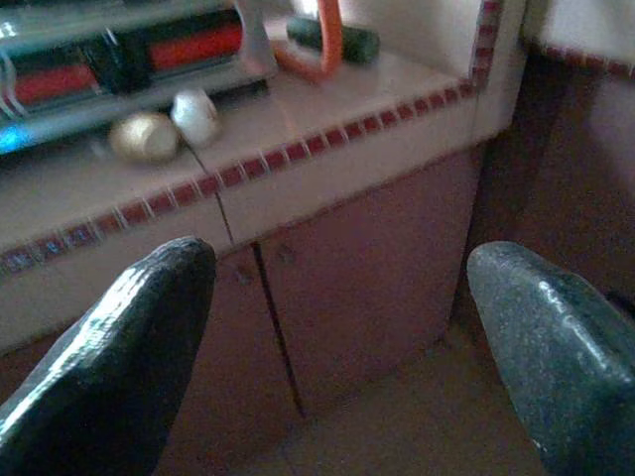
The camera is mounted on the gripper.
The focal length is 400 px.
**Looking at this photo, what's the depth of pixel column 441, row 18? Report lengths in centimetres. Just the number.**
41.4

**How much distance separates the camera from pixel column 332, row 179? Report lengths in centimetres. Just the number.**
37.9

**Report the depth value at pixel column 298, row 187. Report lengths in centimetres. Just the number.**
36.3

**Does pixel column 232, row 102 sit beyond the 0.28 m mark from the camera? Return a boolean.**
true

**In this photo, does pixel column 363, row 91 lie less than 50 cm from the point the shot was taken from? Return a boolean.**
true

